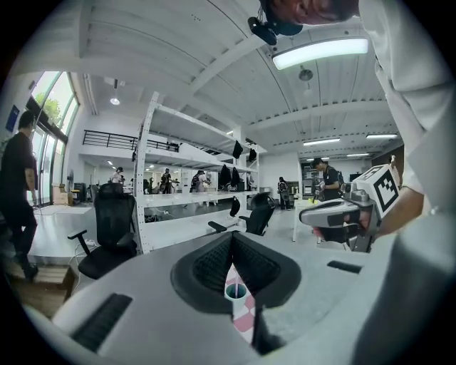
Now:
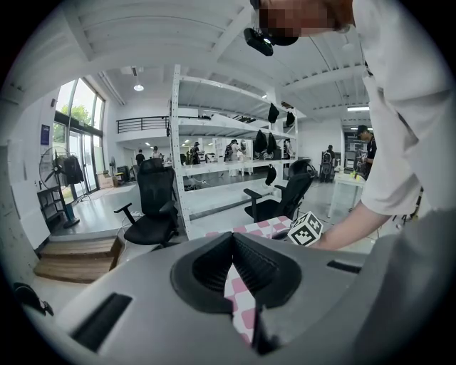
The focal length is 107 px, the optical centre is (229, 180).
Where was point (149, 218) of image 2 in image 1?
[106, 250]
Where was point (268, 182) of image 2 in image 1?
[232, 214]
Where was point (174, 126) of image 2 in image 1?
[141, 154]
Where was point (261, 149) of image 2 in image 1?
[225, 182]
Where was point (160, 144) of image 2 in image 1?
[123, 165]
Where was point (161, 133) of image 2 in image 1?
[126, 154]
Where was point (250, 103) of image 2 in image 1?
[217, 139]
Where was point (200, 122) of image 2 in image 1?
[168, 154]
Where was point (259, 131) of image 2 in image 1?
[224, 166]
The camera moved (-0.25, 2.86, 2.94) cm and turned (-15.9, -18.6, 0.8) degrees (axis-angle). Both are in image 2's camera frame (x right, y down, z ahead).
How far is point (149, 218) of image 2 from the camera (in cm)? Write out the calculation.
Match in image 1: (106, 250)
Lens distortion: too large to triangulate
Depth by eye ≈ 106.1 cm
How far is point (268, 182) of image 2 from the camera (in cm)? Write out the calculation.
Match in image 1: (232, 214)
Lens distortion: small
Corrected for the turn = (232, 214) rotated by (15.9, 18.6, -0.8) degrees = (268, 184)
Shift in y = 184 − 182 = 2 px, too small to triangulate
Depth by eye ≈ 138.8 cm
